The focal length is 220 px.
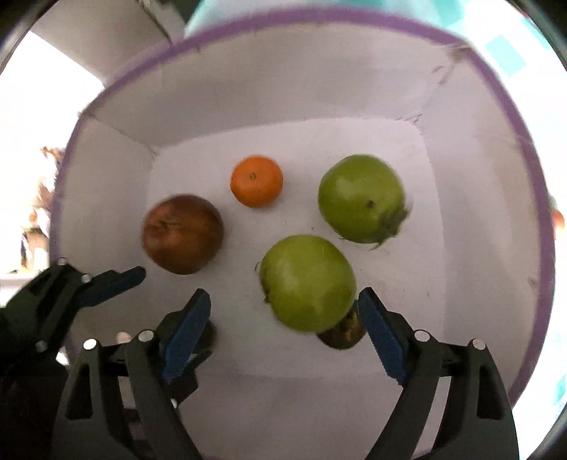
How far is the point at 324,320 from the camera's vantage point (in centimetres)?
12.0

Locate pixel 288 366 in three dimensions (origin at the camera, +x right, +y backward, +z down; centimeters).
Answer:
(0.5, -17.2, 12.1)

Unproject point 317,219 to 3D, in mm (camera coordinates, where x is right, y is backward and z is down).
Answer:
(28, -179, -12)

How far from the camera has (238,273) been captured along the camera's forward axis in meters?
0.184

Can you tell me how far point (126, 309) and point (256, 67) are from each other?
0.836ft

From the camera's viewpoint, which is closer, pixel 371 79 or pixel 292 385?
pixel 371 79

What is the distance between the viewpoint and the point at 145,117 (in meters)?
0.147

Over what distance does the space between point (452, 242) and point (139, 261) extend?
305 millimetres

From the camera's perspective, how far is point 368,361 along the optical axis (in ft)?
0.532

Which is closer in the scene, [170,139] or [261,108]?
[261,108]

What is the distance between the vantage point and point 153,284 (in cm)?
19.6

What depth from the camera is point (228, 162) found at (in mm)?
192

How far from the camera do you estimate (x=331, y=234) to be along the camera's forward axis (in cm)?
17.7

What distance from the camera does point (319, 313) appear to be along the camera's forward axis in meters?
0.118

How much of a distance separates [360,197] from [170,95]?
0.519ft

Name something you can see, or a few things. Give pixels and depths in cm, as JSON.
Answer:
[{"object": "small dark brownish fruit", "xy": [342, 332], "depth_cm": 14.8}, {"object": "red apple", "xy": [182, 234], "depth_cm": 14.1}]

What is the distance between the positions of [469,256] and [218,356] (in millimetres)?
237

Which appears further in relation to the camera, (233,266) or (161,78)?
(233,266)
